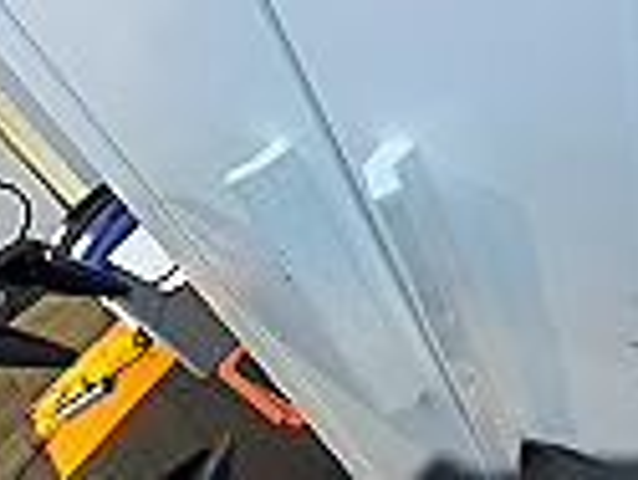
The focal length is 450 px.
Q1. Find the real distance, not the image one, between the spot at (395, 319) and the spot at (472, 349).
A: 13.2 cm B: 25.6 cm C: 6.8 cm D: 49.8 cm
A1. C

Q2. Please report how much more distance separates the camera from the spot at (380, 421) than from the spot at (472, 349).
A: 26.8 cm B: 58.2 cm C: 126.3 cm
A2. A

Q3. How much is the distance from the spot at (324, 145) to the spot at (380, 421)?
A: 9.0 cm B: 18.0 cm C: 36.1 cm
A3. C

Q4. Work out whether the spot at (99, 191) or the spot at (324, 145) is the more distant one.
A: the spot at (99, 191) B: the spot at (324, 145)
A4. A

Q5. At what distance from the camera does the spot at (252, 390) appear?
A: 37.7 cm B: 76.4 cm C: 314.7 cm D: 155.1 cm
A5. D

